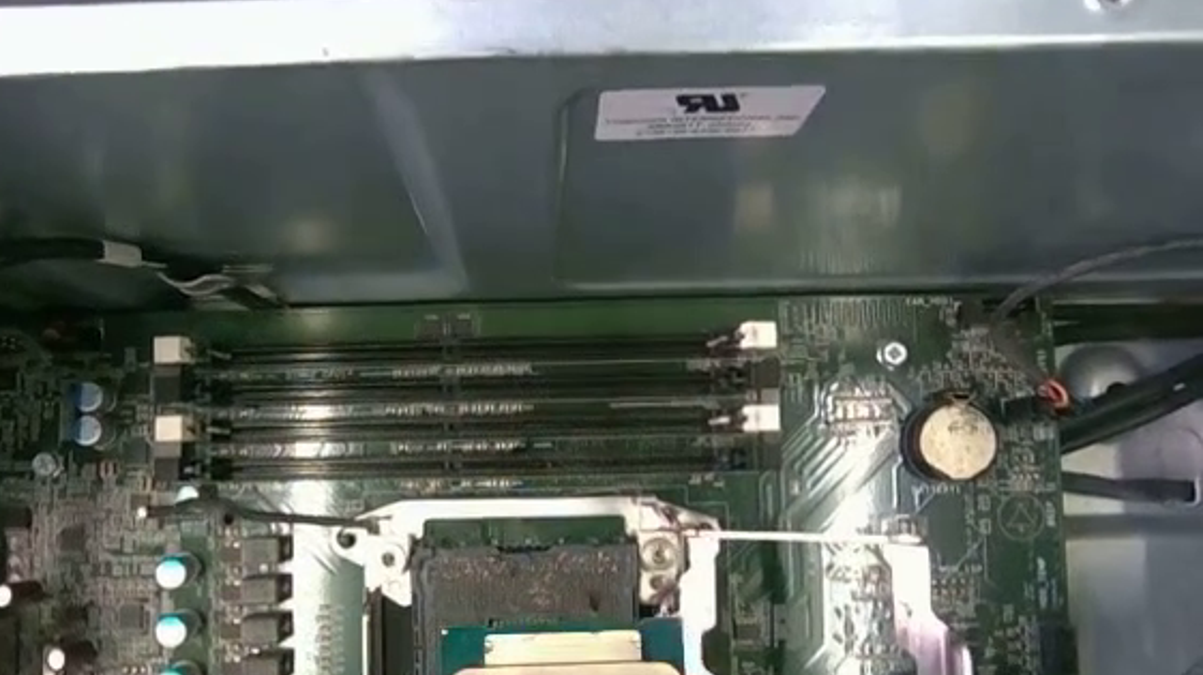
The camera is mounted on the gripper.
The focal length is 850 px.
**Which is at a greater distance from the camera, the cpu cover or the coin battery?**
the coin battery

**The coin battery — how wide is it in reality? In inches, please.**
0.9 inches

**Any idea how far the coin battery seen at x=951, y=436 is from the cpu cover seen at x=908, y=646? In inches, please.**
2.6 inches

